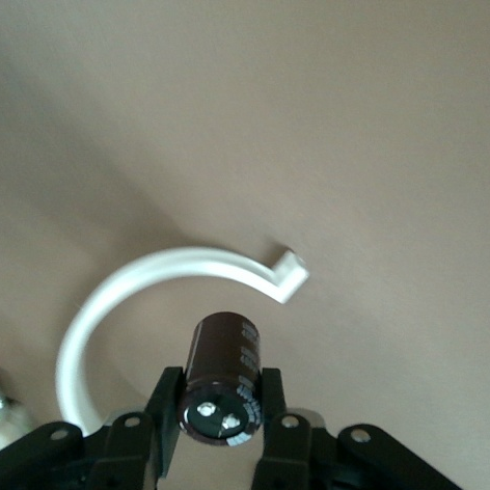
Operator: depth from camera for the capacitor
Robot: about 13.2 cm
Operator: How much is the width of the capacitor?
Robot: about 2.6 cm
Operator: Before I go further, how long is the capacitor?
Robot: about 5.1 cm
